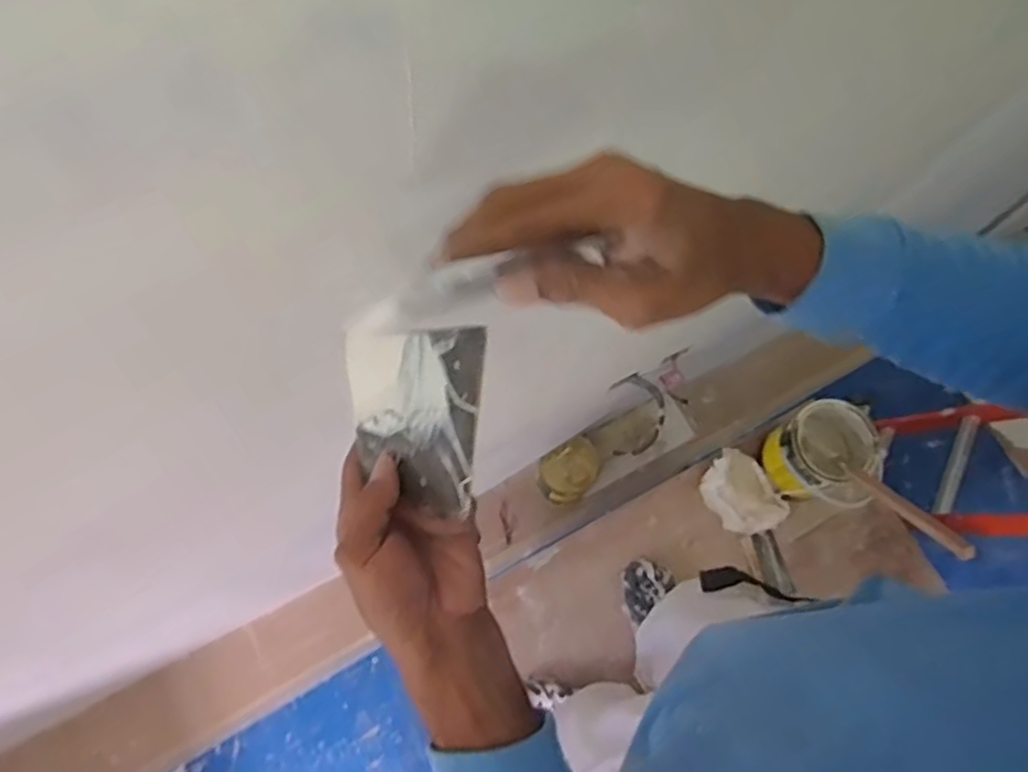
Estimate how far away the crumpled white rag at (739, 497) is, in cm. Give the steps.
Endpoints: (721, 450), (778, 525)
Real span: about 20.6 cm
Span in the image = sqrt((778 - 721)^2 + (525 - 450)^2) = 94 px
Focal length: about 720 px
Distance from the camera = focal length * real span / span in the image = 720 * 20.6 / 94 = 157.8 cm
